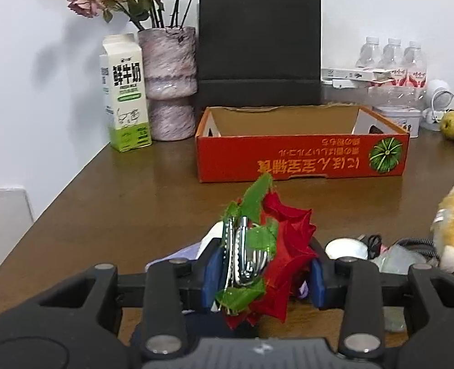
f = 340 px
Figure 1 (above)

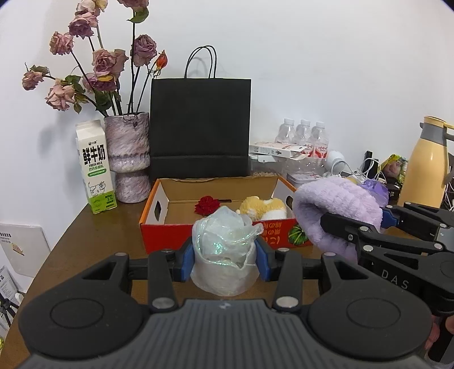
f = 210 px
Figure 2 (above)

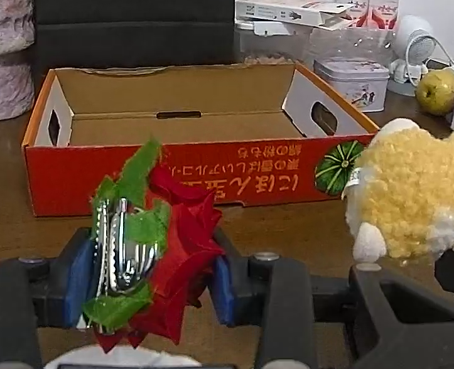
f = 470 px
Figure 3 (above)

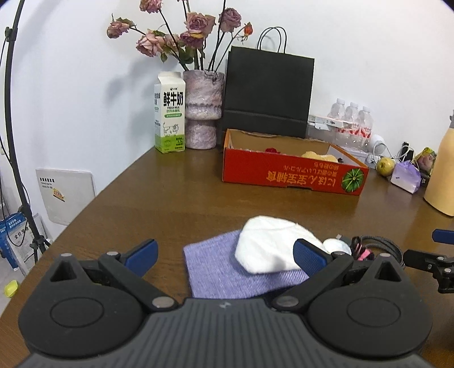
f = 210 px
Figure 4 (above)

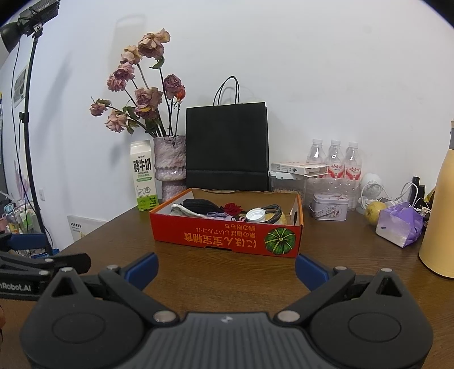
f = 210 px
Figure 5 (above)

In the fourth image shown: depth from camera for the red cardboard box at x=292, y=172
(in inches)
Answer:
About 16.0 inches
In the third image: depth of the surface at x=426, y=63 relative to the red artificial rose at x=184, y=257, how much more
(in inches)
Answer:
About 25.1 inches
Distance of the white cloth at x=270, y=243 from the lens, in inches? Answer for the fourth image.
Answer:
About 7.5 inches
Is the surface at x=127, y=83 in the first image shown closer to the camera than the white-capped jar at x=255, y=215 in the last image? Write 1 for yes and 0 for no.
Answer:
0
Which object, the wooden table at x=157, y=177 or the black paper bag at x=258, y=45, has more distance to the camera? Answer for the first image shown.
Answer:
The black paper bag
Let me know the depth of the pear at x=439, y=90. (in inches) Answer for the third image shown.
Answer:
About 25.2 inches
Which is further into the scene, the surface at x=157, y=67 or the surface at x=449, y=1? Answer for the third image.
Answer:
The surface at x=449, y=1
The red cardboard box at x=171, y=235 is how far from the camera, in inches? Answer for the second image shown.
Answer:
About 13.1 inches
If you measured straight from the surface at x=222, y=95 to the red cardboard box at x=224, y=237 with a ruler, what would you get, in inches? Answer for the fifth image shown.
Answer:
About 19.7 inches
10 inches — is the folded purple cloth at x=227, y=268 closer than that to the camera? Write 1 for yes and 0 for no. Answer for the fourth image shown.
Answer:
1
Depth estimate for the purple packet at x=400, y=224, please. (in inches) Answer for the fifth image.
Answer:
About 14.8 inches
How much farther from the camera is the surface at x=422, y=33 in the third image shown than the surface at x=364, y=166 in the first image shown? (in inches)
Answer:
8.5 inches
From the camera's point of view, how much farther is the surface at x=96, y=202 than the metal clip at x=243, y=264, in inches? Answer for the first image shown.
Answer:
About 13.3 inches
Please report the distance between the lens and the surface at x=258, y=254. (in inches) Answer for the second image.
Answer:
About 4.7 inches
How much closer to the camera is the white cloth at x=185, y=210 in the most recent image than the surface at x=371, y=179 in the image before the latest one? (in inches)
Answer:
3.5 inches
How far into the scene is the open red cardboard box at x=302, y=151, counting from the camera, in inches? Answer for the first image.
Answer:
About 18.9 inches
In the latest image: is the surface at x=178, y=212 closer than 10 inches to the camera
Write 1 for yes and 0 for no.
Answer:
0
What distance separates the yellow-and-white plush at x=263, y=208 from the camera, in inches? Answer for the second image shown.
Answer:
About 17.2 inches
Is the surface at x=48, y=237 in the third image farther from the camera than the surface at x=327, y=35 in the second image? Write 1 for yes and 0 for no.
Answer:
0
